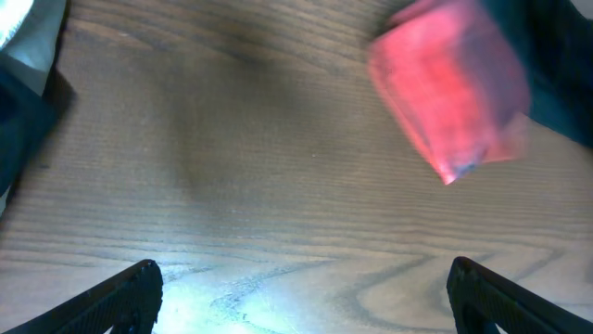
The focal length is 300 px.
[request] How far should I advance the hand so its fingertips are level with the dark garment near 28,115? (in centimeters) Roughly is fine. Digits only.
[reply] 11
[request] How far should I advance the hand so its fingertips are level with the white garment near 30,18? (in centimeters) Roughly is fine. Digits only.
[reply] 16
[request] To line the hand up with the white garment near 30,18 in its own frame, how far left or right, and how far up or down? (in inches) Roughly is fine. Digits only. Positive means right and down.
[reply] (-7, -3)
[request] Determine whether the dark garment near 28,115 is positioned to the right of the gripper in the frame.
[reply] No.
